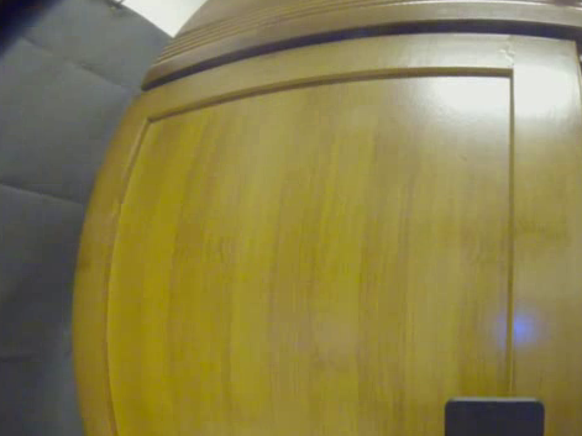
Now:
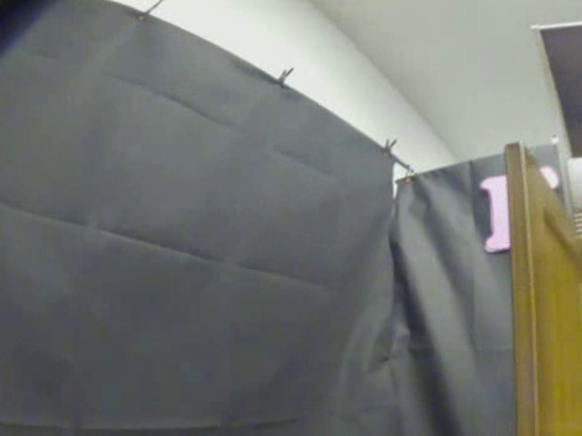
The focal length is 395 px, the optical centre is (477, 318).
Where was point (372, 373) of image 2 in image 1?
hidden
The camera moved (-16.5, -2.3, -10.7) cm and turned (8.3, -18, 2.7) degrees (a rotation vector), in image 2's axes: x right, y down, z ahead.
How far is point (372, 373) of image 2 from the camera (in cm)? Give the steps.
Same point in image 1: hidden, so can't triangulate
Depth ~ 103.8 cm
